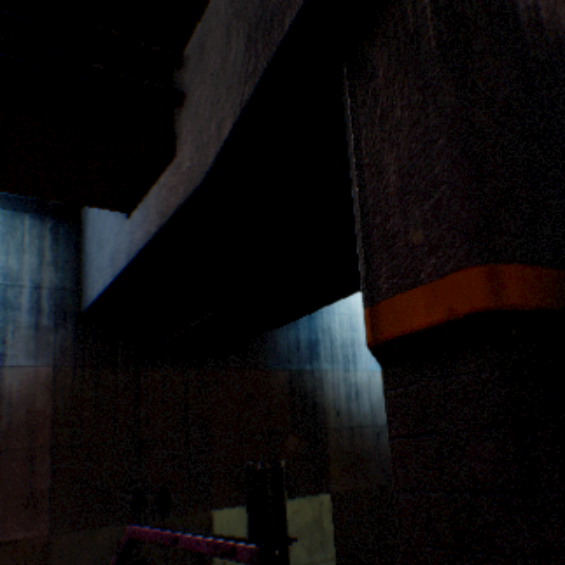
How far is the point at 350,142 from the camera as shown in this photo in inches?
200

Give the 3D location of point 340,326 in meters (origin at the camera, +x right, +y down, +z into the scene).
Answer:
(1.60, 1.21, 14.75)

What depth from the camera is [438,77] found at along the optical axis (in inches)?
164

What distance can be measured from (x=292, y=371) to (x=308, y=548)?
410 cm

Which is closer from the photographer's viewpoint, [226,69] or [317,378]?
[226,69]

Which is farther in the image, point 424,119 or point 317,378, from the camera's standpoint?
point 317,378

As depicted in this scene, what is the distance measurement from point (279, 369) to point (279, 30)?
9.30 m

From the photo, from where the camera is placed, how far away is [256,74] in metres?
5.62

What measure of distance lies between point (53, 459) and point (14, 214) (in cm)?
471

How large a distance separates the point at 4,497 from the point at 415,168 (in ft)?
31.0

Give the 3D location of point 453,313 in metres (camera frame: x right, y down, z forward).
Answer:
(1.20, 0.23, 3.74)

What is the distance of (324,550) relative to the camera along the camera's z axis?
41.5ft

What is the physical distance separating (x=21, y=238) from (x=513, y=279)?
10307 mm

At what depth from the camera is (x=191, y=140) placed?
704 centimetres

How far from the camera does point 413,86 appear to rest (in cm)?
438

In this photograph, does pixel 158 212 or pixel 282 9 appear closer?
pixel 282 9

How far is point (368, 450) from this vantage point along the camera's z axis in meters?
14.0

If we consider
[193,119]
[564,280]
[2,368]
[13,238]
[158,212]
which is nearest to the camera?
[564,280]

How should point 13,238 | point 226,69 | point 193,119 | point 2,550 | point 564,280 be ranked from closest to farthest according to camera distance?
point 564,280, point 226,69, point 193,119, point 2,550, point 13,238

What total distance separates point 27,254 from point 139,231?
4.02 m

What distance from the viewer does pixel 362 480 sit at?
13.7 m

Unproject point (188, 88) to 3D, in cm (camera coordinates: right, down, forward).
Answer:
(-109, -234, 732)

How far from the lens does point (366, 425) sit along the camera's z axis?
46.7 ft
